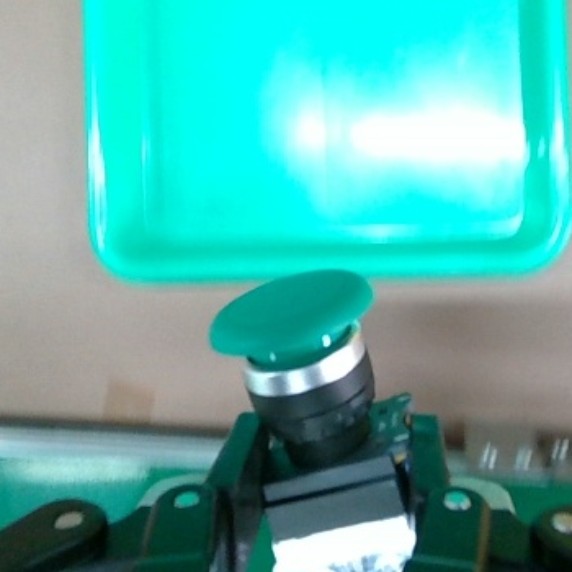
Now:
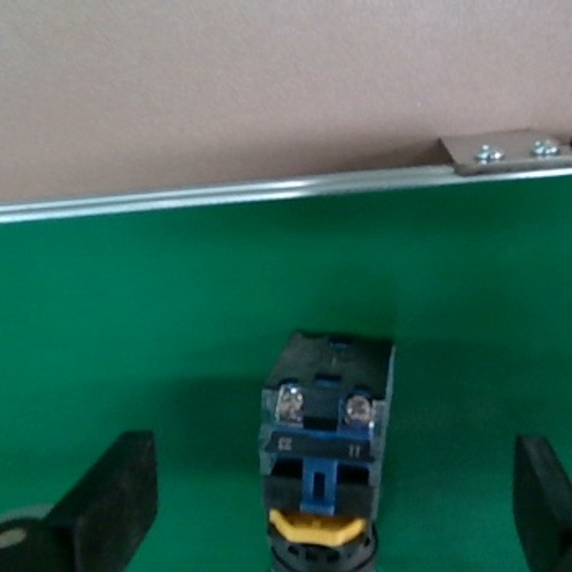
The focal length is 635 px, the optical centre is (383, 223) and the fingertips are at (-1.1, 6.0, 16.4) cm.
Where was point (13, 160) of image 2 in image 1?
[175, 390]
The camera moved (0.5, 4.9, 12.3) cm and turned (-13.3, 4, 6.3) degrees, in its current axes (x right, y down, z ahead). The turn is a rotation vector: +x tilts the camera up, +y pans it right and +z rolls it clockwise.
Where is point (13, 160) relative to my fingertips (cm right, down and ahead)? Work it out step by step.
In image 1: (175, 390)
Lens distortion: small
Corrected for the turn = (175, 390) rotated by (13.3, -4, -6.3) degrees = (145, 265)
Disparity in x = 145 - 13 = 132 px
Pixels from centre = 145 - 383 = -238 px
Depth = (focal length * move right - pixels from centre * move ahead) / disparity = (635 * 0.5 - (-238) * 12.3) / 132 = (317.5 - (-2927.4)) / 132 = 3244.9 / 132 = 24.6 cm
Right of the camera ~ -14.5 cm
Down from the camera ~ -2.4 cm
From the fingertips = (right, down, depth) - fingertips = (-14.5, -2.4, 24.6) - (-1.1, 6.0, 16.4) = (-13.4, -8.4, 8.2) cm
Between the fingers? no
